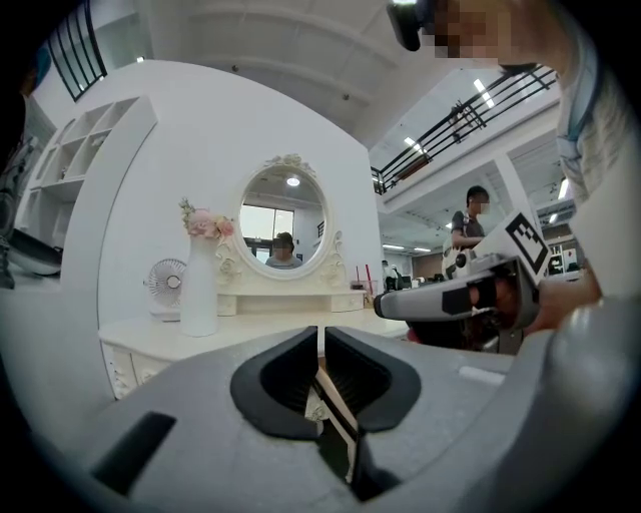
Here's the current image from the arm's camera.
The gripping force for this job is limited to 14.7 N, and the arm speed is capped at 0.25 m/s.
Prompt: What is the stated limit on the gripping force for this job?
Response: The gripping force is limited to 14.7 N.

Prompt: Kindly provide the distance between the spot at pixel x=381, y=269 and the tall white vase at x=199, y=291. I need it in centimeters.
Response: 93.9

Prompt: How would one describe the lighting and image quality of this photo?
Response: The scene is brightly lit, with strong fisheye distortion and dark corners.

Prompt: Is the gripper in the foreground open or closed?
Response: Closed or nearly closed

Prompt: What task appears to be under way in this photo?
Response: Handling items at a dressing table

